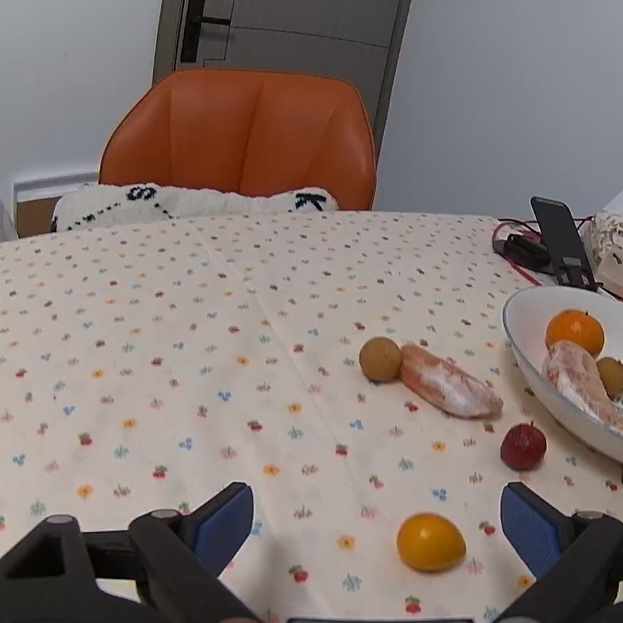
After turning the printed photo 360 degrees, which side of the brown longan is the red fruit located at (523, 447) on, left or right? Right
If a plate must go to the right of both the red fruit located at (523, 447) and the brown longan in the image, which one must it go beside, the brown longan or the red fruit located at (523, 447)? The red fruit
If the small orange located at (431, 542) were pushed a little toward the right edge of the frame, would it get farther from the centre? Yes
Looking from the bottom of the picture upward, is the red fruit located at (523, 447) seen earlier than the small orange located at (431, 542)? No
